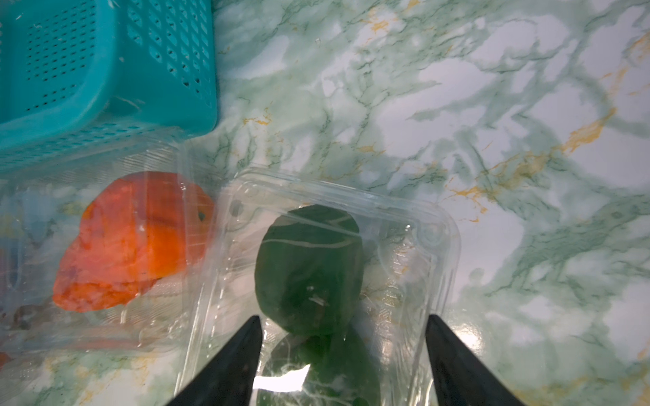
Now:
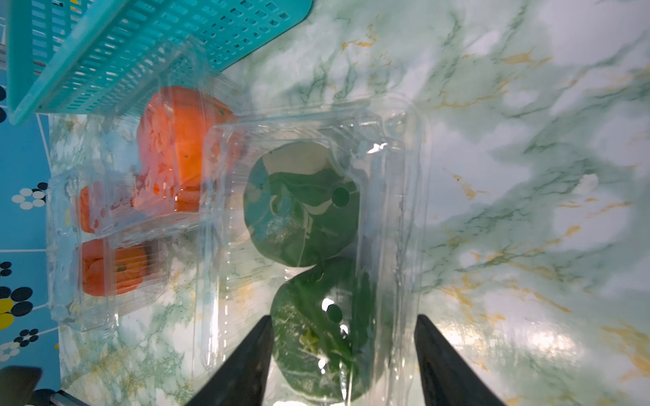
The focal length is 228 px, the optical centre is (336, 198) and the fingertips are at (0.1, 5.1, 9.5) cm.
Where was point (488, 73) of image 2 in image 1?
[349, 156]
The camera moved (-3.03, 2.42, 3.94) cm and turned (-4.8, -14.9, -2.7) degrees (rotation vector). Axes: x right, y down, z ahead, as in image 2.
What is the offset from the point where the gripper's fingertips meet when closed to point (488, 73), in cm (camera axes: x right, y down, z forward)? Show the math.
Match in image 1: (349, 156)
Lens distortion: small
With the camera's turn undone = (349, 156) rotated by (4.8, 14.9, 2.7) degrees = (414, 135)
Shift in x = 414 − 488 = -74 px
Pixels from centre = 414 − 336 = 78 px
Depth = (focal length × move right − pixels from centre × move ahead) ÷ shift = (228 × (-3.03) − 78 × 3.94) ÷ (-74) = (-690.84 − 307.32) ÷ (-74) = -998.16 ÷ (-74) = 13.5 cm
Right of the camera ≈ 9.0 cm
Down from the camera ≈ -7.0 cm
Offset = (right, down, depth) − fingertips = (9.0, -7.0, 13.5) − (0.1, 5.1, 9.5) = (8.9, -12.1, 4.0) cm
Between the fingers? no
